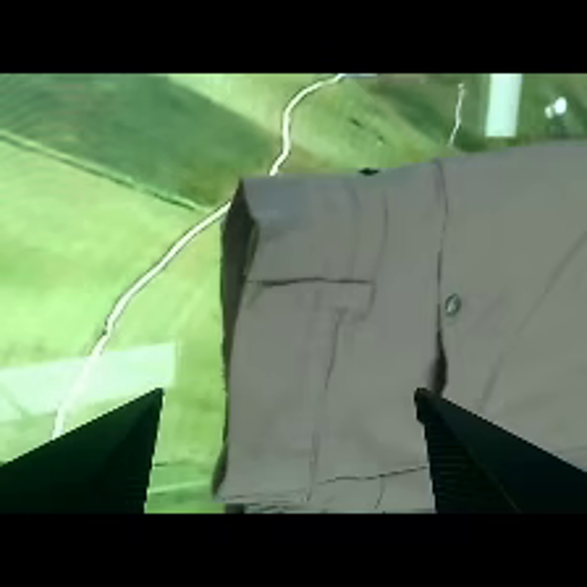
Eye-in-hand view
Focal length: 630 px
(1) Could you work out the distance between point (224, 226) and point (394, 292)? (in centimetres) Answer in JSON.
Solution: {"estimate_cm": 9.3}
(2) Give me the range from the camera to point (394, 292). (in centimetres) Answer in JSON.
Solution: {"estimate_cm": 30.0}
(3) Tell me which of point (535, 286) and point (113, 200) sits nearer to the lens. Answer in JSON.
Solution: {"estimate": "point (113, 200)"}
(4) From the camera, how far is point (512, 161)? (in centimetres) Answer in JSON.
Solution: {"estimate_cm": 31.4}
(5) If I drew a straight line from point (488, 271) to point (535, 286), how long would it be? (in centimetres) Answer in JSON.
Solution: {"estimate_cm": 3.6}
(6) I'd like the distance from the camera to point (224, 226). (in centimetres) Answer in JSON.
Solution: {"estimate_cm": 25.5}
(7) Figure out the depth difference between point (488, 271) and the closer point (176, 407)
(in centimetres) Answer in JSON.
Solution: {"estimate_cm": 5.9}
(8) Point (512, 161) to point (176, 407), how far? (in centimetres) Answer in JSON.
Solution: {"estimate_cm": 20.3}
